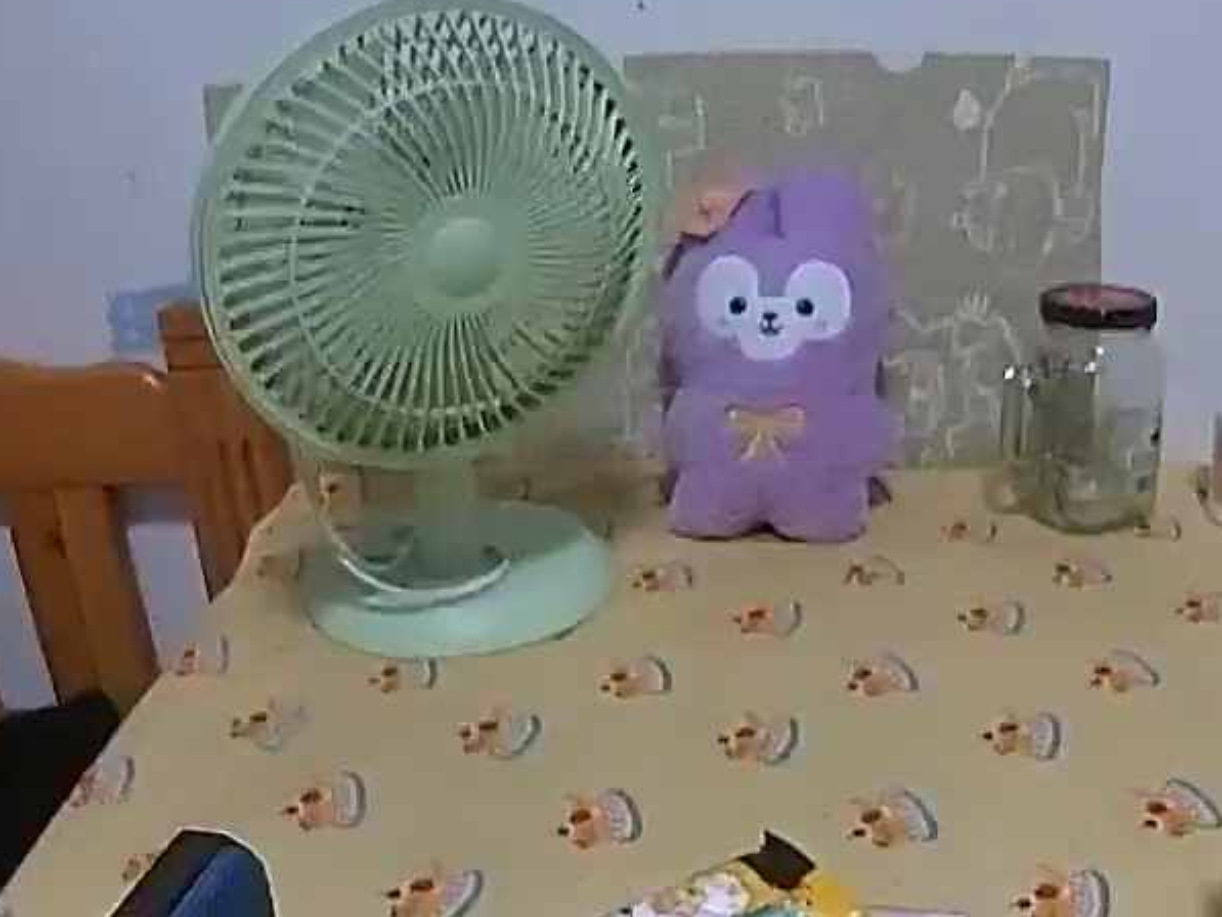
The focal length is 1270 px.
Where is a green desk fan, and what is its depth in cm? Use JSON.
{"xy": [426, 201], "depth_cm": 50.9}
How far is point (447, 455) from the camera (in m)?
0.576
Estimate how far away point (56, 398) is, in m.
0.773
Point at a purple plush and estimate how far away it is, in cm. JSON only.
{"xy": [778, 432], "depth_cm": 72.7}
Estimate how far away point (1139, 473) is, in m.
0.751
